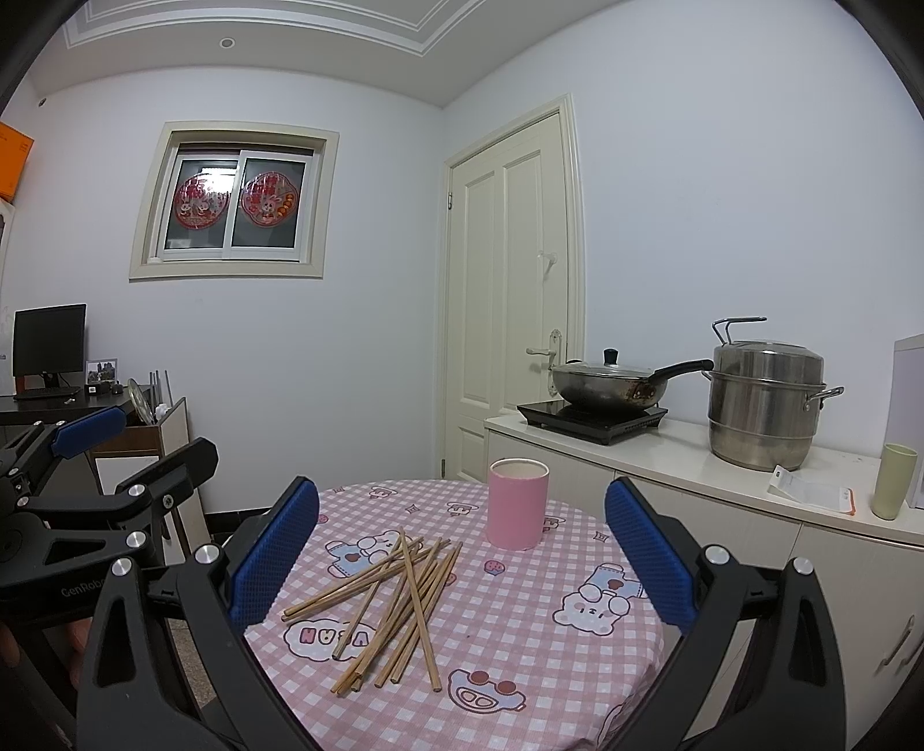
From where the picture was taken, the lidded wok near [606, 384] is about 755 millimetres away.
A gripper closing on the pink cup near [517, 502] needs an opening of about 76 millimetres.
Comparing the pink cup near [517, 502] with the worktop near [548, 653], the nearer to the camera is the worktop.
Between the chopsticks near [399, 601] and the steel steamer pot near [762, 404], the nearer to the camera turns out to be the chopsticks.
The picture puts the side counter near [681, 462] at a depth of 568 millimetres.
